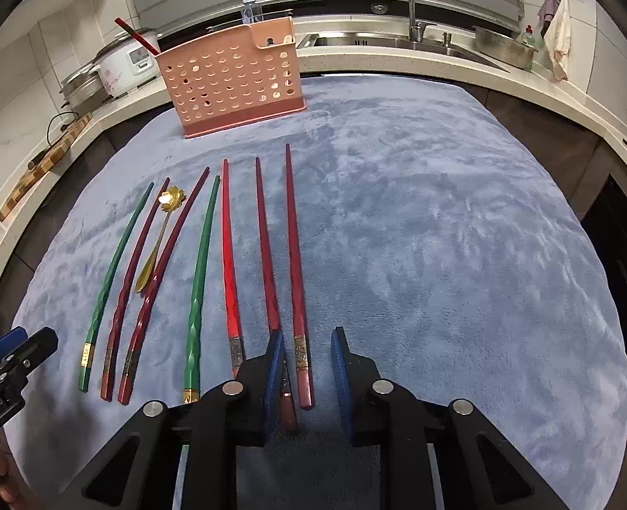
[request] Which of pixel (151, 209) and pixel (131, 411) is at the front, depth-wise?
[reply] Pixel (131, 411).
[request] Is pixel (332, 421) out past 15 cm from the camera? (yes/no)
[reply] No.
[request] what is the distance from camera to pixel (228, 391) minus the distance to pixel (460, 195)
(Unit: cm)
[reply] -12 cm.
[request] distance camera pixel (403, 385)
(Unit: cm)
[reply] 12 cm.
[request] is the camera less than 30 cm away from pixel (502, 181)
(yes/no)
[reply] Yes.
